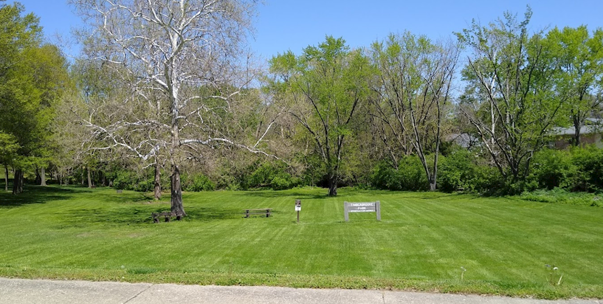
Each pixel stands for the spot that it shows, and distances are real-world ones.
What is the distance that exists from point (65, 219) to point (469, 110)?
114ft

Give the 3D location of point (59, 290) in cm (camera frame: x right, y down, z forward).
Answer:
(-334, 191, 650)

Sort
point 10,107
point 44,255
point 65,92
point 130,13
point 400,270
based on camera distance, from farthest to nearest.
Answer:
point 65,92
point 10,107
point 130,13
point 44,255
point 400,270

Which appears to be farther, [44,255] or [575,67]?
[575,67]

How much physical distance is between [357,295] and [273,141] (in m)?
14.1

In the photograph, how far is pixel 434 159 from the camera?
37.4 meters

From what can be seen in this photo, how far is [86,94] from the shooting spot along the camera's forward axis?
38062 mm

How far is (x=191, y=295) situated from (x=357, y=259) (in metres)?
4.33

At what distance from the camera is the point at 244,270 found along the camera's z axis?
8.62 m

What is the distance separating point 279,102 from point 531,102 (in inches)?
533

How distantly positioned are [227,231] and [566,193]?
16.6m

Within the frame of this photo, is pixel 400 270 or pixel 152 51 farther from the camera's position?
pixel 152 51

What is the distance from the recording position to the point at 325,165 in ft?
114

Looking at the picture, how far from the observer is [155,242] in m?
12.7

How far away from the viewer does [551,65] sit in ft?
96.3

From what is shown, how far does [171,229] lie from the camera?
1617 cm

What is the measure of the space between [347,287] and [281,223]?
36.9ft

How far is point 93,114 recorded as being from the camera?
1912cm

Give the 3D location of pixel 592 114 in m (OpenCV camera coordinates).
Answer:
(23.54, -3.07, 38.03)

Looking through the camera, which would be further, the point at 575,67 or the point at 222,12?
the point at 575,67

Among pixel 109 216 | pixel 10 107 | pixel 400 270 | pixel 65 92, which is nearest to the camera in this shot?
pixel 400 270

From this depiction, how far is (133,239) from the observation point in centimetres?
1351

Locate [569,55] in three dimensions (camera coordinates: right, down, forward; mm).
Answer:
(17483, -6291, 30688)
